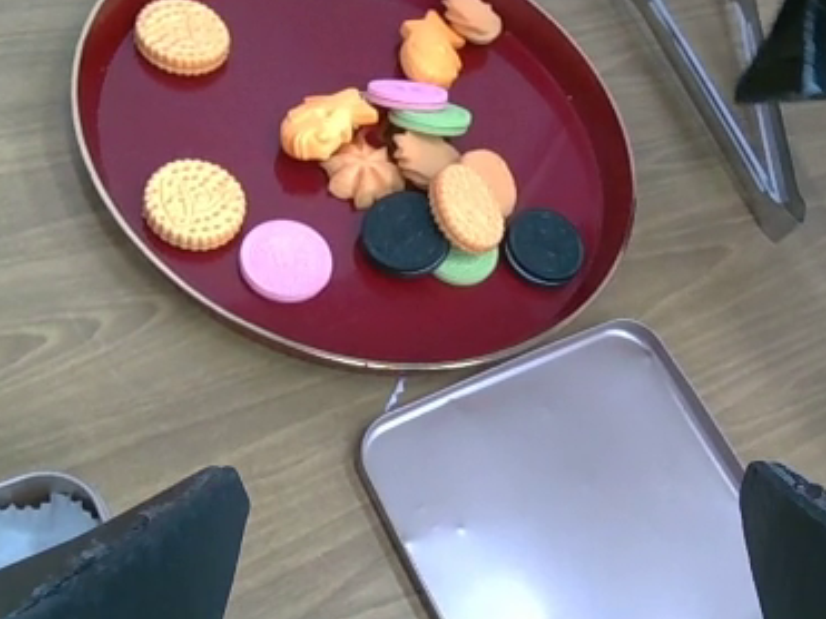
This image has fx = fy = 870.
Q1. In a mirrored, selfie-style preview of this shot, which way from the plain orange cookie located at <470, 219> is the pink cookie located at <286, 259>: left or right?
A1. right

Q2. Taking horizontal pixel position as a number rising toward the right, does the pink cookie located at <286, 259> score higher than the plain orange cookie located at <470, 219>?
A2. no

